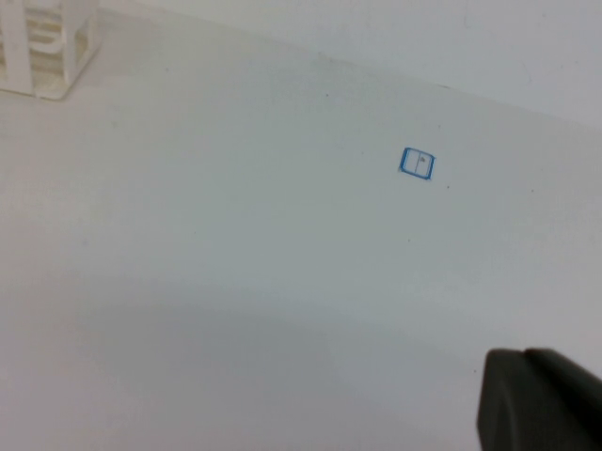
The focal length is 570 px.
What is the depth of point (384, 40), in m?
0.46
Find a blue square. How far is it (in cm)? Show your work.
Pixel: (417, 162)
Edge pixels: (402, 158), (432, 168)
Apparent size = √((432 - 402)² + (168 - 158)²) = 32 px
Actual size ≈ 2.2 cm
Distance from the camera = focal length × actual size / apparent size = 570 × 2.2 / 32 = 39.2 cm
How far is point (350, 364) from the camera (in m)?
0.26
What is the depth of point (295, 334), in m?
0.27
